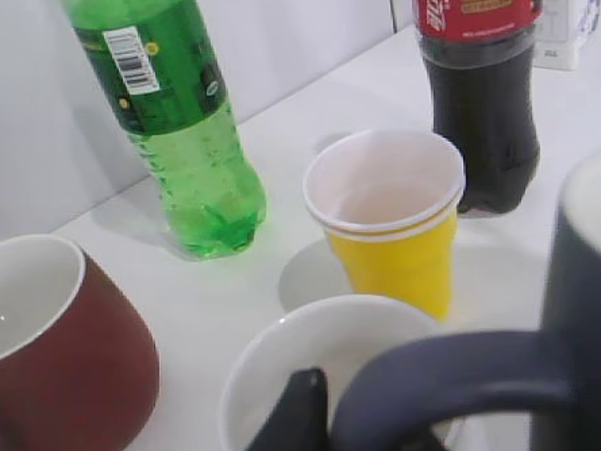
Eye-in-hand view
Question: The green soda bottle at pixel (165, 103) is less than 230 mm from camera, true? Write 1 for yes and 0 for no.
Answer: 0

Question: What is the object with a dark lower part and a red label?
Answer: It is a bottle of dark soda.

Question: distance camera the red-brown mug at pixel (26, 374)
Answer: That's 266 mm.

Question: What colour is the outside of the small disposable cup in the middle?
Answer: The outside of the small cup is yellow.

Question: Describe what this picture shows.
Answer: Several cups and mugs stand with soda bottles on a white surface, seen close up from a robot's wrist or hand-held gripper camera.

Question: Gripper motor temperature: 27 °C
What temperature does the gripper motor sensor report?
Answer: The gripper motor sensor reports 27 °C.

